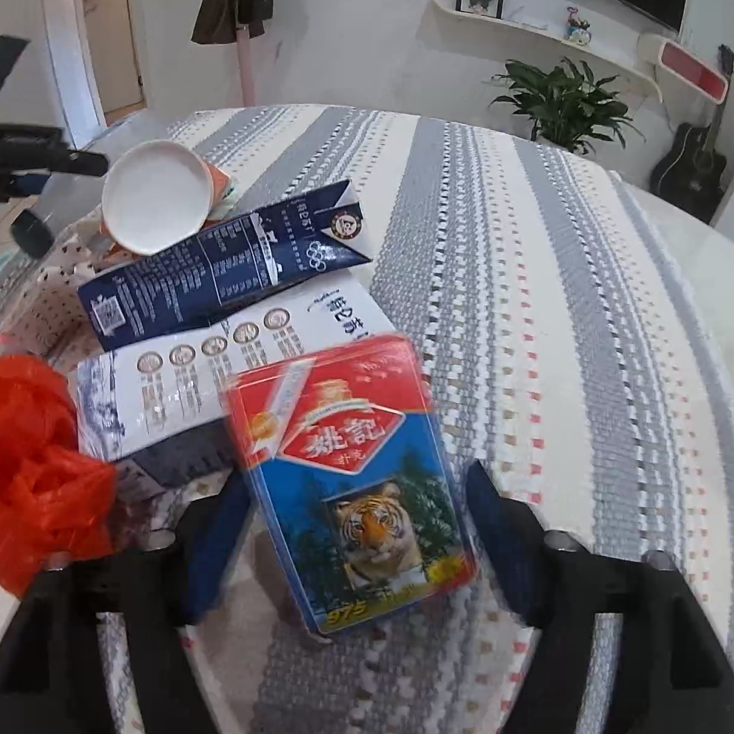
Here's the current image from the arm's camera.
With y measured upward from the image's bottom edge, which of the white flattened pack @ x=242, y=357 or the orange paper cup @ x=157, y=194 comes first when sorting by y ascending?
the white flattened pack
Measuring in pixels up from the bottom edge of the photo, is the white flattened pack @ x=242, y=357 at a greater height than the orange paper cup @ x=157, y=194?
no
